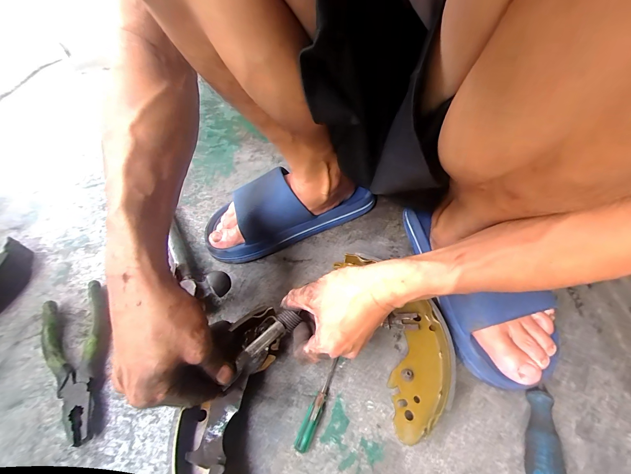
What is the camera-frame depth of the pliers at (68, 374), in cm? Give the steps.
Opposite edges: (90, 282), (82, 444)
Physical span across the line of sight ~ 19.3 cm
Span in the image = sqrt((90 - 82)**2 + (444 - 282)**2) = 162 px
Focal length ~ 280 px
Depth = focal length * physical span / span in the image = 280 * 19.3 / 162 = 33.4 cm
